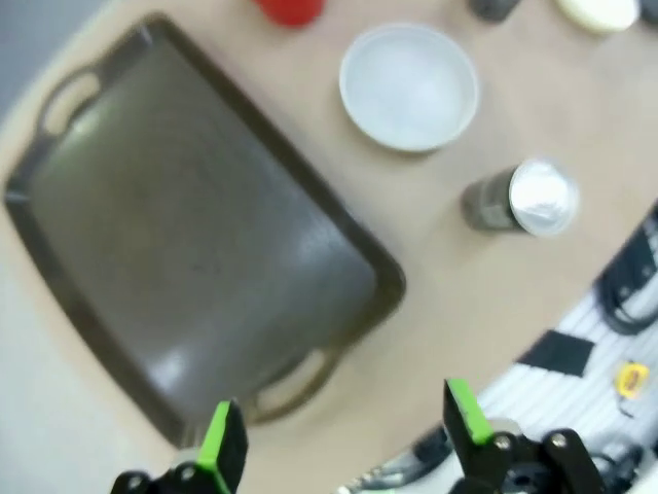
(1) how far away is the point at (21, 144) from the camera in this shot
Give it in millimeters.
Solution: It's about 309 millimeters away.
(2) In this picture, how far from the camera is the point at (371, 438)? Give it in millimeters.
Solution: Depth: 346 millimeters.
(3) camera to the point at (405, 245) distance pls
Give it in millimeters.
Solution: It's about 335 millimeters away.
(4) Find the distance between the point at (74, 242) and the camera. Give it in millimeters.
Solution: Looks like 319 millimeters.
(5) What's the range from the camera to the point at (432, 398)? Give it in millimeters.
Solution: Around 345 millimeters.
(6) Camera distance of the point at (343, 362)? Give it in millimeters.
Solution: Looks like 336 millimeters.
